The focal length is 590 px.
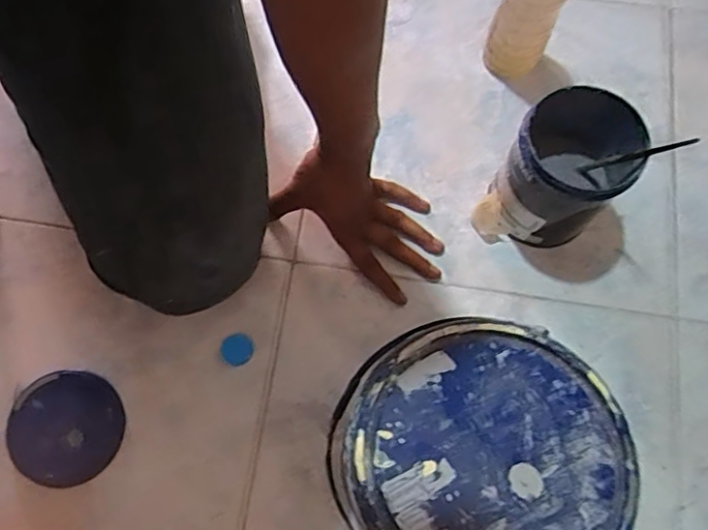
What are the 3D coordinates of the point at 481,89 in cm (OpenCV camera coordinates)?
(14.3, -19.9, 69.2)

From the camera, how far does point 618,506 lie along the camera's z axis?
1.194 ft

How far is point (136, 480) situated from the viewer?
538 mm

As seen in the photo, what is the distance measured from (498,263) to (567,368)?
23.7 cm

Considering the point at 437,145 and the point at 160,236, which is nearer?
the point at 160,236

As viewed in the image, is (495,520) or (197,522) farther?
(197,522)

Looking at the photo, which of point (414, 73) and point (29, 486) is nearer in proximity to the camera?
point (29, 486)

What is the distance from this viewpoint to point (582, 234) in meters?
0.627

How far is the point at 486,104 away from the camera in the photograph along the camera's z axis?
686mm

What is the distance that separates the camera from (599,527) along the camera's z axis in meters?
0.359

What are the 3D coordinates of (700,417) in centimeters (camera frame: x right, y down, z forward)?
(31.8, 14.2, 56.8)

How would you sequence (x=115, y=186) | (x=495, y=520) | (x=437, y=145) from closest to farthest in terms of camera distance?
(x=495, y=520)
(x=115, y=186)
(x=437, y=145)

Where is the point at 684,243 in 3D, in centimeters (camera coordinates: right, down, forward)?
(33.4, -2.1, 63.2)

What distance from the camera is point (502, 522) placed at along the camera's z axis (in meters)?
0.359

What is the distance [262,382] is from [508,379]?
0.891ft

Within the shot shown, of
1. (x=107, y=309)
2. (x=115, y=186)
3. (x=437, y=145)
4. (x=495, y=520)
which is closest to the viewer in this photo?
(x=495, y=520)

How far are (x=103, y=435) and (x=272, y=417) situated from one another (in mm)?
161

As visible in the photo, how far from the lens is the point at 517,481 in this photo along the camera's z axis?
36.7 cm

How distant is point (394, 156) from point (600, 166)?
8.04 inches

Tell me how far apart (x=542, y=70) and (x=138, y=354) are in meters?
0.549

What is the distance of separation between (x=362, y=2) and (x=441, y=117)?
11.48 inches

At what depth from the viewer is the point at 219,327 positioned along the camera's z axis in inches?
23.31

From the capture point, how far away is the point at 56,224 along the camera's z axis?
0.623 meters
